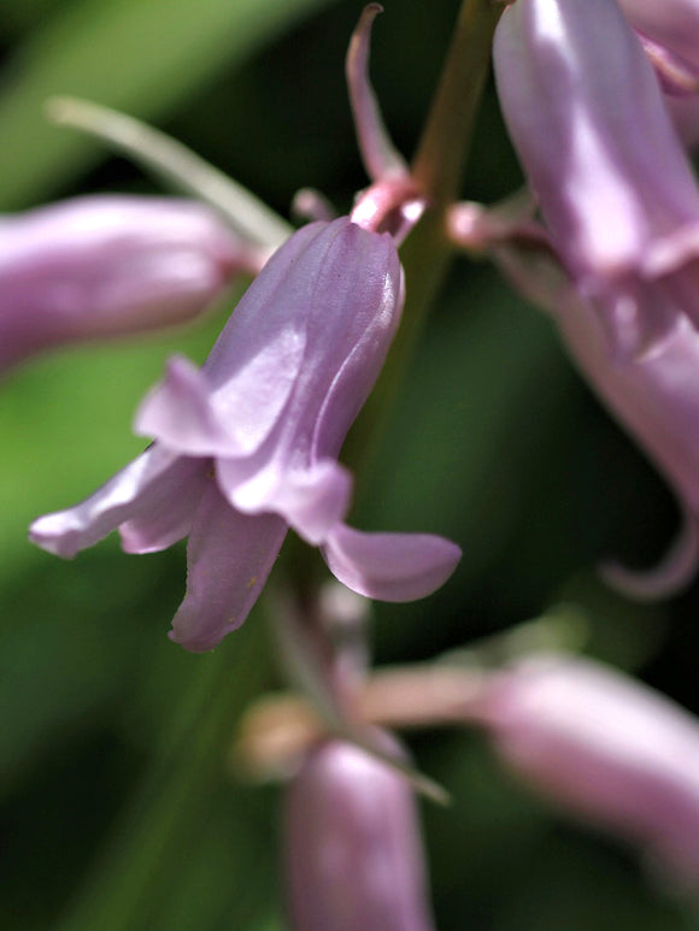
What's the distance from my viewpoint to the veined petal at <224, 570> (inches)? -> About 3.7 inches.
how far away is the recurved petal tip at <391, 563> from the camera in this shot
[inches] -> About 3.5 inches.
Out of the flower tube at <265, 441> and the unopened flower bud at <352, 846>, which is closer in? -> The flower tube.
